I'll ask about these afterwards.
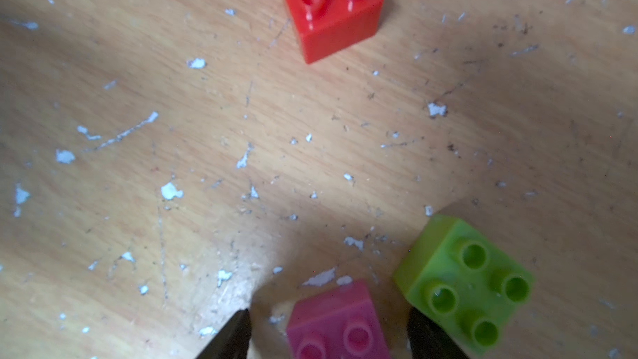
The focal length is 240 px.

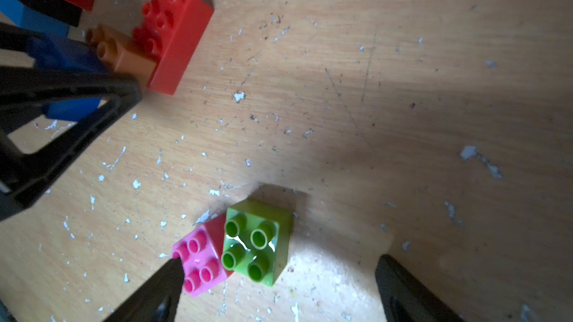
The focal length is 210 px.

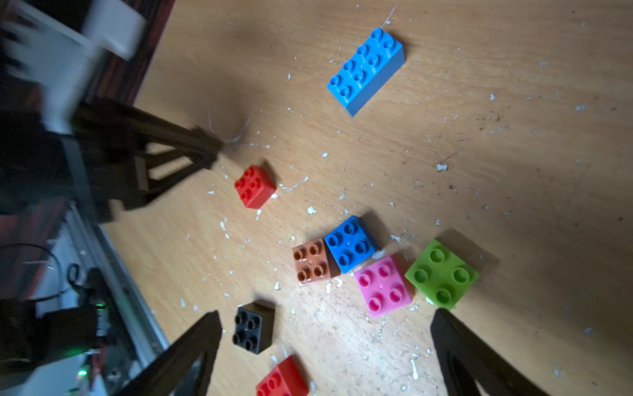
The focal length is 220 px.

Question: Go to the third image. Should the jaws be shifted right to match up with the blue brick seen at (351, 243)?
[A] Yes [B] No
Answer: A

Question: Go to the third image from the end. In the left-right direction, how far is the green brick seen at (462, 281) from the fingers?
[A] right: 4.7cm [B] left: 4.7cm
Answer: A

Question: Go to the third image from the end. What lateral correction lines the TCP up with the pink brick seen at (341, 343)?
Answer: right: 0.6cm

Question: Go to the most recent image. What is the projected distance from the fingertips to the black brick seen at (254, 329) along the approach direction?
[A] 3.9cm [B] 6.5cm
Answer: B

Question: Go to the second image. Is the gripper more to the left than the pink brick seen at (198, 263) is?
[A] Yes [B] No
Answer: B

